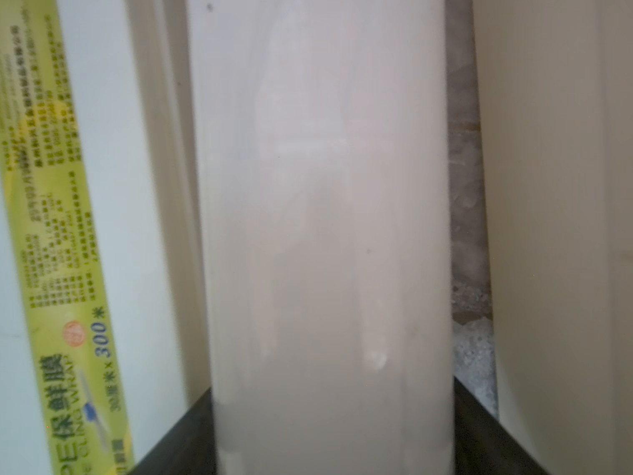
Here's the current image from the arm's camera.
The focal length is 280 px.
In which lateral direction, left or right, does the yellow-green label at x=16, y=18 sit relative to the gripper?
Left.

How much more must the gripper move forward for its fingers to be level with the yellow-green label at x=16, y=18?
1.4 inches.

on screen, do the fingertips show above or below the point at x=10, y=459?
Above.

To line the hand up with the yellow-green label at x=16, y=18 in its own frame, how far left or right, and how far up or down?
Left: 3.7 inches, then up: 4.1 inches.

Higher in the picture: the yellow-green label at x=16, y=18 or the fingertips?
The yellow-green label at x=16, y=18.

